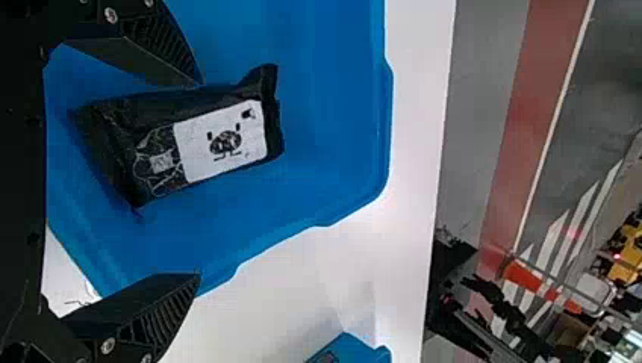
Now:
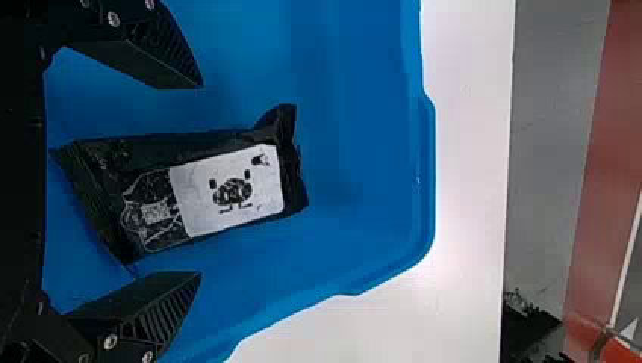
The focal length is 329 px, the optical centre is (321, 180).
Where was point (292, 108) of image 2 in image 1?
[274, 68]
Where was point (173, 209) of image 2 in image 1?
[176, 159]
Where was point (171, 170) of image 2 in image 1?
[176, 125]
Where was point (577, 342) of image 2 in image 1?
[488, 265]
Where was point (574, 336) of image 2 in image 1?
[486, 260]
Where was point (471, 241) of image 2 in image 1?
[412, 182]
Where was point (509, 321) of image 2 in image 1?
[438, 251]
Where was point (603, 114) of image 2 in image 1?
[524, 70]
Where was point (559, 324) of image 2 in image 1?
[475, 252]
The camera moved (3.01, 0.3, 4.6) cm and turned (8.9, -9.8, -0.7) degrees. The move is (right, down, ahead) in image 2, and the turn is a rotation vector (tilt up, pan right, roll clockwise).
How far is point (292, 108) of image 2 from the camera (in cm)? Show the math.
Same point in image 1: (274, 68)
Lens distortion: small
Without the rotation = (274, 68) rotated by (-8.9, 9.8, 0.7) degrees = (332, 123)
Shift in x = 332 − 292 = 40 px
Pixels from centre = 332 − 321 = 11 px
Depth = (focal length × move right − pixels from centre × move ahead) ÷ shift = (329 × 3.01 − 11 × 4.6) ÷ 40 = (990.29 − 50.6) ÷ 40 = 939.69 ÷ 40 = 23.5 cm
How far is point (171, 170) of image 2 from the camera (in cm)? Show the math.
Same point in image 1: (176, 125)
Lens distortion: small
Without the rotation = (176, 125) rotated by (-8.9, 9.8, 0.7) degrees = (241, 177)
Shift in x = 241 − 171 = 70 px
Pixels from centre = 241 − 321 = -80 px
Depth = (focal length × move right − pixels from centre × move ahead) ÷ shift = (329 × 3.01 − (-80) × 4.6) ÷ 70 = (990.29 − (-368)) ÷ 70 = 1358.29 ÷ 70 = 19.4 cm
